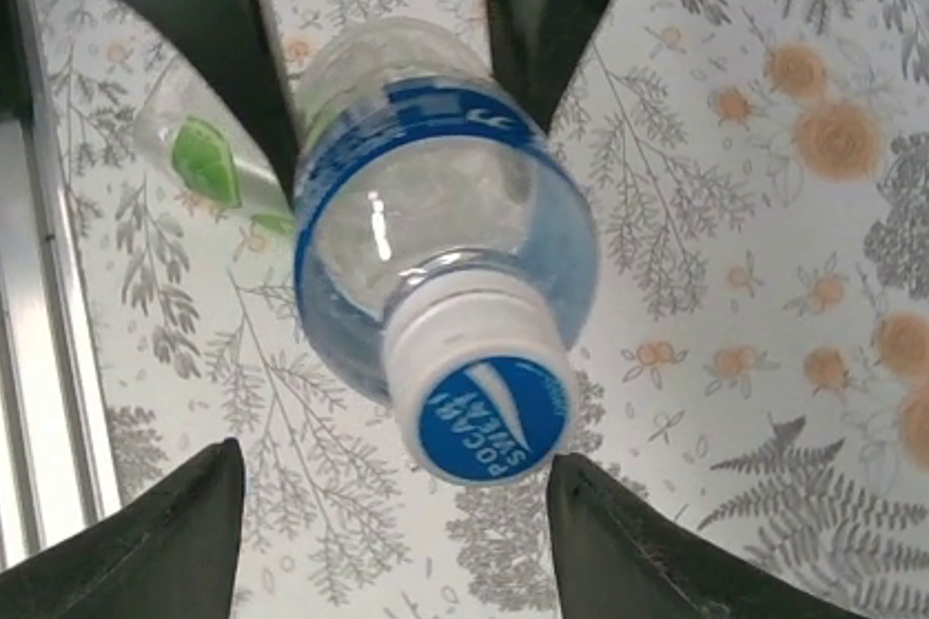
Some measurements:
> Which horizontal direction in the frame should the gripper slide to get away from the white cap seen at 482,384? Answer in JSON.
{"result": "left"}
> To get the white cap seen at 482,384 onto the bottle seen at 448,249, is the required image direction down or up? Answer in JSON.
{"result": "up"}
